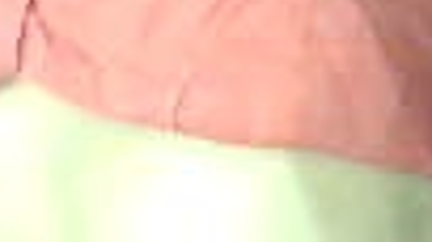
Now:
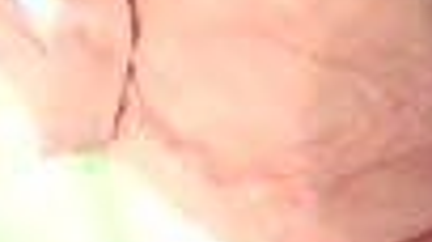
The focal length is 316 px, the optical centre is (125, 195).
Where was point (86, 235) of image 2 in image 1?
out of view
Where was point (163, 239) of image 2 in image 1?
out of view
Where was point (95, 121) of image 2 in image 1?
moved
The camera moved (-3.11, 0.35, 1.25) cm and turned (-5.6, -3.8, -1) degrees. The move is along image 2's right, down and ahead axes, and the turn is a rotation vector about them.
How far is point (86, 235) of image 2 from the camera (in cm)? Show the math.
In image 1: out of view, so can't triangulate
Estimated depth ~ 20.8 cm
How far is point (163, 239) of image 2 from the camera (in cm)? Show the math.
In image 1: out of view, so can't triangulate
Estimated depth ~ 17.9 cm
